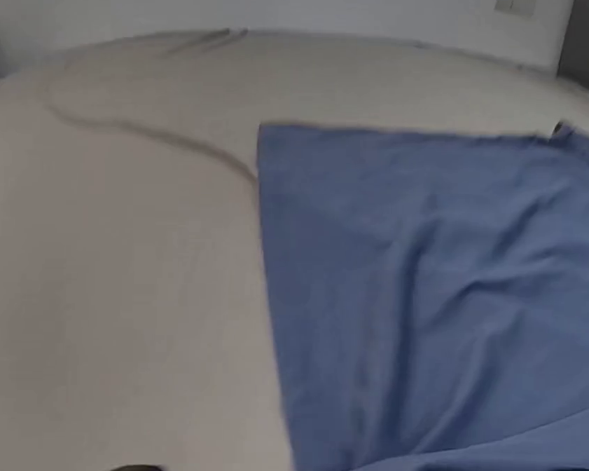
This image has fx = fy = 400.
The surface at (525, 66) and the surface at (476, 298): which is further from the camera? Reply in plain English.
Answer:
Looks like the surface at (525, 66).
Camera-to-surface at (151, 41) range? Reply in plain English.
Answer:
Roughly 113.8 cm from the viewpoint.
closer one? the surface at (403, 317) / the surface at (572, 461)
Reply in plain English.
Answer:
The surface at (572, 461) is in front.
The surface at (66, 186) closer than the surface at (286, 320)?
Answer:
no
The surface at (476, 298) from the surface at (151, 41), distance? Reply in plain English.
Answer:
Somewhere around 125.0 cm.
